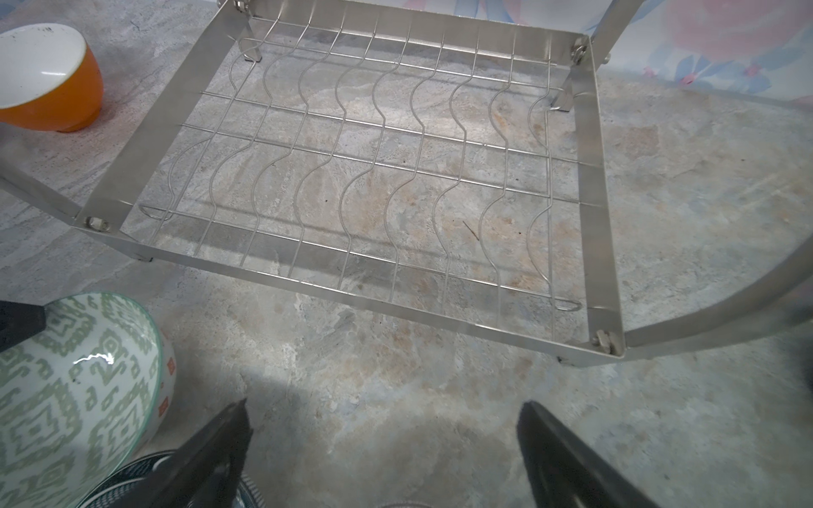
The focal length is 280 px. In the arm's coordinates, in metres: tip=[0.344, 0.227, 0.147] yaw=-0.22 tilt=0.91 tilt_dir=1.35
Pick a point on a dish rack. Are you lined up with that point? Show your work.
Dish rack: at (360, 157)
Going straight down, the gripper lands at: (382, 407)
Gap right in the image ≈ -0.022 m
Gap up in the image ≈ 0.224 m
Image right, in the arm's axes = (cos(yaw), sin(yaw)) = (cos(-0.22), sin(-0.22)) = (0.976, -0.218)
Image up, in the arm's axes = (-sin(yaw), cos(yaw)) = (0.218, 0.976)
Move = gap right × image right + gap up × image up = -0.022 × (0.976, -0.218) + 0.224 × (0.218, 0.976) = (0.027, 0.223) m
New position = tip + move = (0.344, 0.227) + (0.027, 0.223) = (0.371, 0.450) m
Distance to move = √(0.027² + 0.223²) = 0.225 m
Lined up (within 0.02 m)? 0.225 ≥ 0.02, so no
